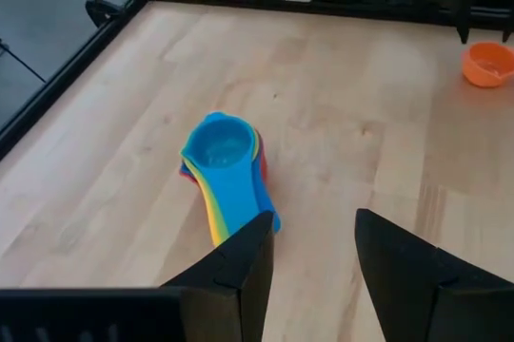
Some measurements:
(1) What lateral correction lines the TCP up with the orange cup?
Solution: right 246 mm
